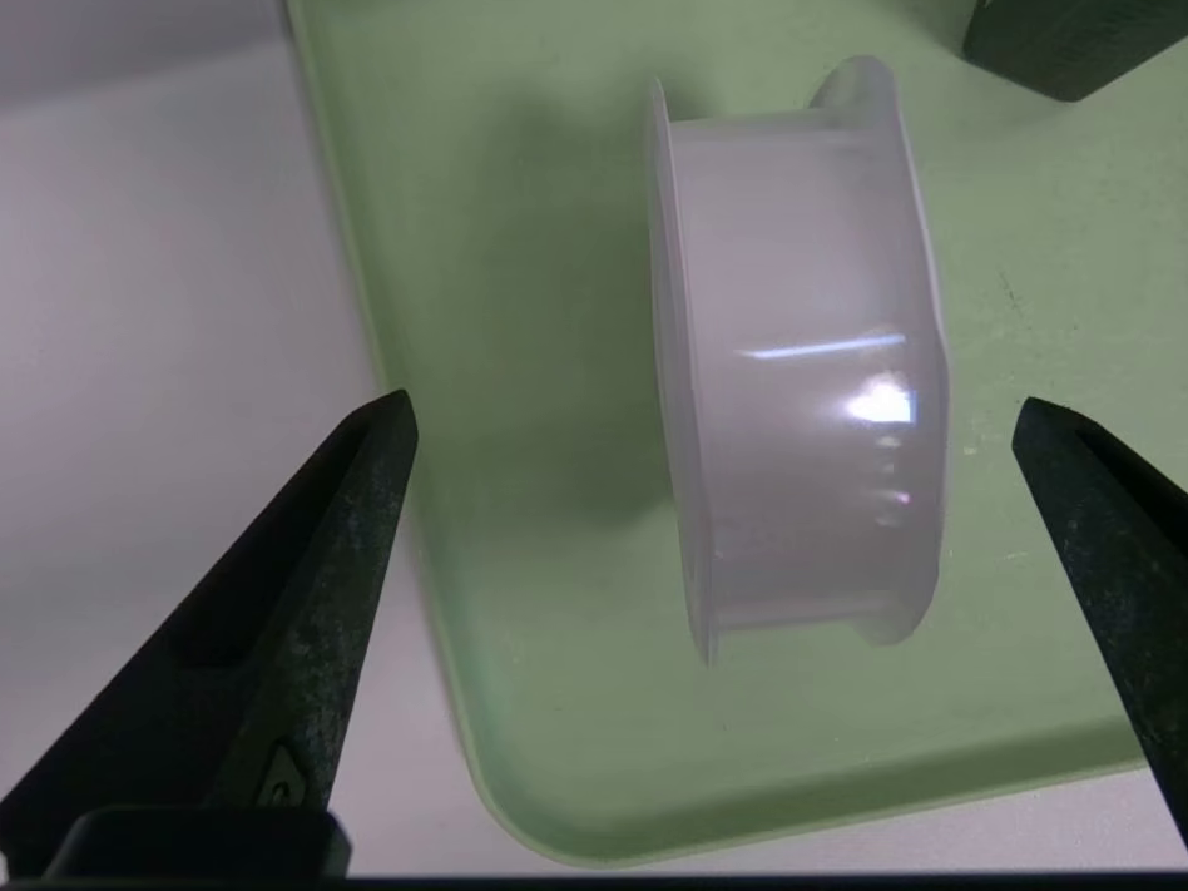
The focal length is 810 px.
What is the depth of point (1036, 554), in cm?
21.0
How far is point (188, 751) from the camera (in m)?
0.066
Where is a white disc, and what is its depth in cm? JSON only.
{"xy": [796, 366], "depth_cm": 10.6}
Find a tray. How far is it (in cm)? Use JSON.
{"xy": [552, 691], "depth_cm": 21.5}
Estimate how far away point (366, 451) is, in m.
0.106
